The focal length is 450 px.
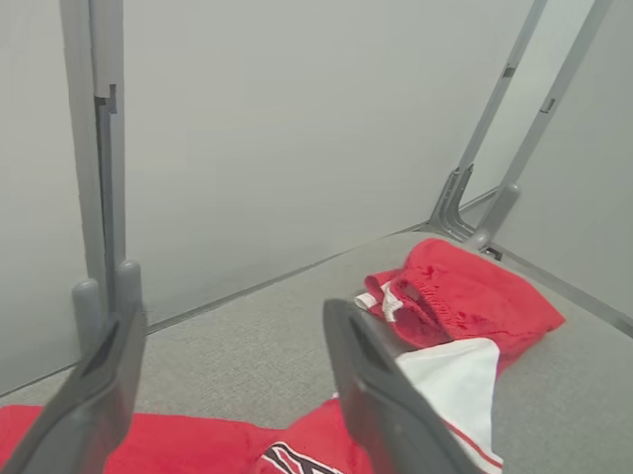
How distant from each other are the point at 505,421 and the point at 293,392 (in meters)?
0.192

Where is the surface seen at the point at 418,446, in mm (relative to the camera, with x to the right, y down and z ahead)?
(16, 33, 70)

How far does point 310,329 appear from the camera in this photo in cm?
44.6

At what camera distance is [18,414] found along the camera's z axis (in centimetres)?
28.3

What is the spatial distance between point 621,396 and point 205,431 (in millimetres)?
414

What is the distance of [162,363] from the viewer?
360mm

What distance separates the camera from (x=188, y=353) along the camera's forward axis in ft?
1.241

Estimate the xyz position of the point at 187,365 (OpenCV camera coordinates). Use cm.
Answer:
(-10.9, 11.0, 36.6)

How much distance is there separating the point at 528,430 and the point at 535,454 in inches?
0.97

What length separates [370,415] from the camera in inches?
3.09

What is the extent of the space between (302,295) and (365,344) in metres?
0.408

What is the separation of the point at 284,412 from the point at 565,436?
264 millimetres

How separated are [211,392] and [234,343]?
66 millimetres

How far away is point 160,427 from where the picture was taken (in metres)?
0.293

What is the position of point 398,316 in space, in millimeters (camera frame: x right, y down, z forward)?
(76, 75, 432)

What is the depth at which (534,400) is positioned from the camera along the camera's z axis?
0.448 meters

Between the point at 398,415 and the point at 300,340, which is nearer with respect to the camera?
the point at 398,415

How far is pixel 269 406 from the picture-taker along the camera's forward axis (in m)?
0.348

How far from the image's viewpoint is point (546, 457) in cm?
39.1
